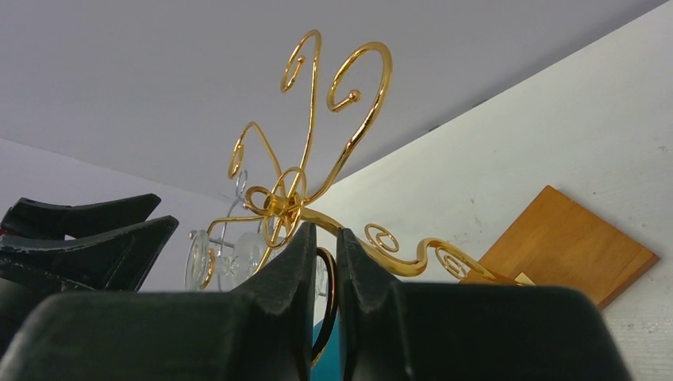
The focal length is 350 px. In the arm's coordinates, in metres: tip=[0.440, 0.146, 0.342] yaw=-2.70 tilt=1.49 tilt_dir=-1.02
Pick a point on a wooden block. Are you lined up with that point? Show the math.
Wooden block: at (559, 245)
Spot straight below the gripper: (609, 325)
Gap right in the picture: about -0.011 m
Gap up in the picture: about 0.080 m
Picture right, in the arm's axes = (cos(yaw), sin(yaw)) = (cos(-2.70), sin(-2.70)) = (-0.904, -0.427)
Picture up, in the arm's axes = (-sin(yaw), cos(yaw)) = (0.427, -0.904)
Move = gap right * picture right + gap up * picture up = -0.011 * (-0.904, -0.427) + 0.080 * (0.427, -0.904) = (0.044, -0.068) m
Goal = tip + move = (0.440, 0.146) + (0.044, -0.068) = (0.484, 0.078) m
Distance to move = sqrt(0.044^2 + (-0.068)^2) = 0.081 m
Lined up (within 0.02 m)? 0.081 >= 0.02, so no
